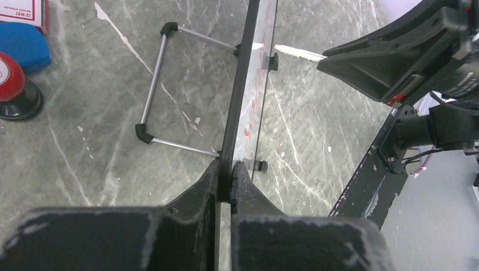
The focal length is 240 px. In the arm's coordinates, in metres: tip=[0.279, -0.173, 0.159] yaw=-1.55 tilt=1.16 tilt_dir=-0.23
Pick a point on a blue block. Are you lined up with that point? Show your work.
Blue block: pixel (24, 45)
Spot straight below the gripper: (168, 175)
Error right in the image ≈ -0.143 m
Error up in the image ≈ 0.111 m
Image right, in the arm's axes = (cos(yaw), sin(yaw)) = (cos(-1.55), sin(-1.55)) = (0.021, -1.000)
Image up, in the arm's axes = (-sin(yaw), cos(yaw)) = (1.000, 0.021)
Move = error right × image right + error up × image up = -0.143 × (0.021, -1.000) + 0.111 × (1.000, 0.021) = (0.108, 0.145) m
Goal = tip + move = (0.279, -0.173) + (0.108, 0.145) = (0.387, -0.028) m
Distance to move = √(0.108² + 0.145²) = 0.181 m
Lined up (within 0.02 m)? 0.181 ≥ 0.02, so no
